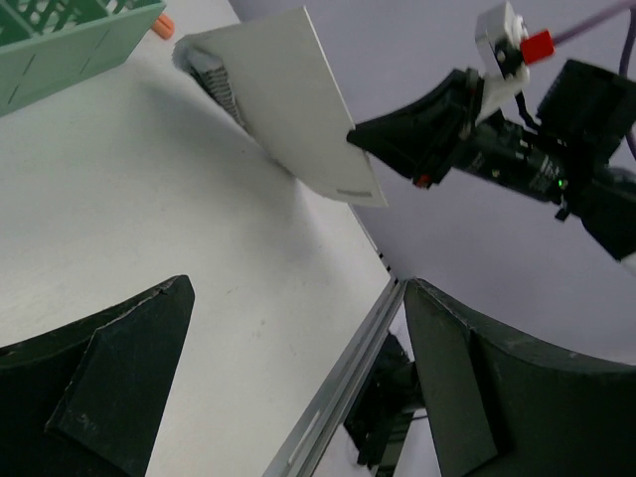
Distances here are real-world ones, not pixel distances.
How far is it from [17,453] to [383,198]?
17.45 inches

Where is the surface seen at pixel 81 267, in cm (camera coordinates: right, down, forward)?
(-18.2, 2.0, 30.8)

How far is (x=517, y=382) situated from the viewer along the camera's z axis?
67 mm

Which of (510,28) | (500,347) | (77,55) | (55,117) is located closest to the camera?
(500,347)

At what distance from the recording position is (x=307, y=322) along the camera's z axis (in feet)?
1.611

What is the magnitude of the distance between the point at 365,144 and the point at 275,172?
194 mm

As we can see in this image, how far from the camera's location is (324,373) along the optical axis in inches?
18.82

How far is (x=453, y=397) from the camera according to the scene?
3.86 inches

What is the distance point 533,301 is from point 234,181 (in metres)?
0.575

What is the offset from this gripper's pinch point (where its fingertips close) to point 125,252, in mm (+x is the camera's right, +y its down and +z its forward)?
(-157, -7, 192)

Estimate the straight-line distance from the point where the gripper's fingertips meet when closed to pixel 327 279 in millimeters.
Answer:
415

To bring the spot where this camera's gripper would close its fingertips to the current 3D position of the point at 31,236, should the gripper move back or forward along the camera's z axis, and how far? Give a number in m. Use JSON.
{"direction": "forward", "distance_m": 0.140}

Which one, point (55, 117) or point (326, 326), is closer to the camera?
point (55, 117)

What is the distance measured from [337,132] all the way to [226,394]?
0.285 meters

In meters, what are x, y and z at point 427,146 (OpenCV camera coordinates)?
(0.111, -0.091, 0.369)

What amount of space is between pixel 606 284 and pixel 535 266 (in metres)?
0.108

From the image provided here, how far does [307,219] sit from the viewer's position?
58.3cm

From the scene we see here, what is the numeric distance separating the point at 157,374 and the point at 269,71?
33.4 cm

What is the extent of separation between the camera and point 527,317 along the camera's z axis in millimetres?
720

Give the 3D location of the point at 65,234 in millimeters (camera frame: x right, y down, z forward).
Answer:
(-196, -7, 309)

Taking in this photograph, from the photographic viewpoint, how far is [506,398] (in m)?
0.071

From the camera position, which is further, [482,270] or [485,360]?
[482,270]

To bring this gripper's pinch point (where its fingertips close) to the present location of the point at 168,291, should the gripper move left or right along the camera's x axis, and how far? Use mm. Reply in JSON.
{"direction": "left", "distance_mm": 42}

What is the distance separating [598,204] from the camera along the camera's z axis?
332 millimetres

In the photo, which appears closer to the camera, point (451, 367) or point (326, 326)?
point (451, 367)

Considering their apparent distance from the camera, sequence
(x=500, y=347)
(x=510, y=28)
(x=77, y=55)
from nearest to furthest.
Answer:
(x=500, y=347) → (x=510, y=28) → (x=77, y=55)

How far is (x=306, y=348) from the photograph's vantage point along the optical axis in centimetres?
47.1
